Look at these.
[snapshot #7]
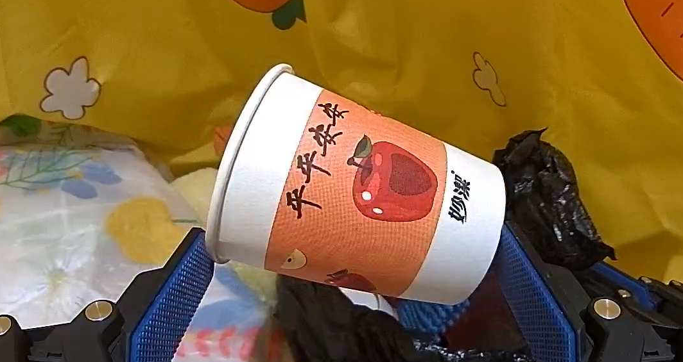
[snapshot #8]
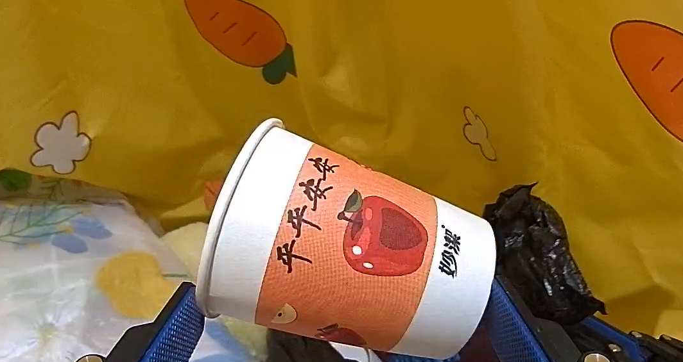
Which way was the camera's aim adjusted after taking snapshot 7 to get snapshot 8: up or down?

up

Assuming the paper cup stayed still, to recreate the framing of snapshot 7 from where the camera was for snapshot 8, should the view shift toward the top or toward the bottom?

toward the bottom

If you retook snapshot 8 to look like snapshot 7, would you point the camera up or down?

down

